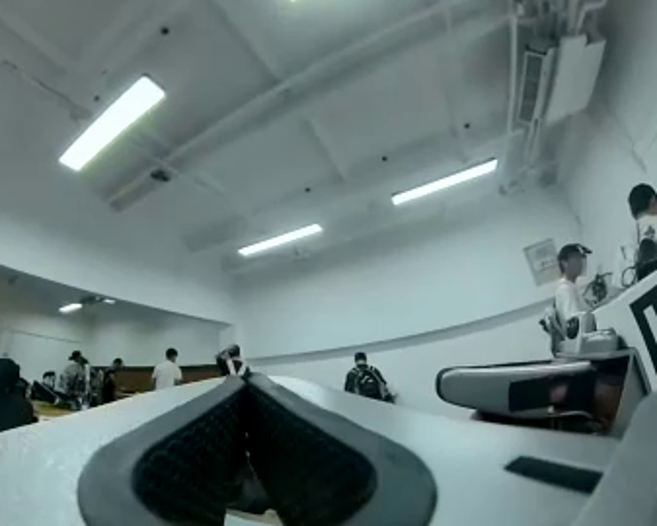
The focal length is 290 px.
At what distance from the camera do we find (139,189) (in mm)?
3042

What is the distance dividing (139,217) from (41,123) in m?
1.926

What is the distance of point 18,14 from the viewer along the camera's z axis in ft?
3.310

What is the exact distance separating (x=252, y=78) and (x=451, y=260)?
3.516 metres

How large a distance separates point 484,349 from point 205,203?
14.209ft

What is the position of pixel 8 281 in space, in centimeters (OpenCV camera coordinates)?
(-524.3, 50.2, 310.4)

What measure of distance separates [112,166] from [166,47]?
173.9 centimetres

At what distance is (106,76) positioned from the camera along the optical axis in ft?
5.883

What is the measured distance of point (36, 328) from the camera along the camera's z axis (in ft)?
11.261

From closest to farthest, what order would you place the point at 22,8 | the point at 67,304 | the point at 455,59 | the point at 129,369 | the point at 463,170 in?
the point at 22,8 → the point at 455,59 → the point at 463,170 → the point at 67,304 → the point at 129,369

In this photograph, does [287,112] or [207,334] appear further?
[207,334]

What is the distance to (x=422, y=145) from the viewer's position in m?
3.522

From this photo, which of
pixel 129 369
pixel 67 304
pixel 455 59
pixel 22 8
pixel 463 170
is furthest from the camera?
pixel 129 369

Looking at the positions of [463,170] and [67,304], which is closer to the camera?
[463,170]

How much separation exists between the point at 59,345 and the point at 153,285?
257.6 centimetres

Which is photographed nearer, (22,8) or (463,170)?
(22,8)

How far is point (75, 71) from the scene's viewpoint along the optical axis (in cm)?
165.8

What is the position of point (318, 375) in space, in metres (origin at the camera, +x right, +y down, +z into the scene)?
(-0.103, 1.756, 4.618)

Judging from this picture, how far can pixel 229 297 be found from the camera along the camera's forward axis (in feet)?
17.216

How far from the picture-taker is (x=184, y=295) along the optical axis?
421.7 centimetres

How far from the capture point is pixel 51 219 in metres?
2.372

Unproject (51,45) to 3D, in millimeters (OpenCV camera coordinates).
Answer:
(-2268, -1907, 1383)

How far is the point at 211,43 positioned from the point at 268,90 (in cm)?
65.2
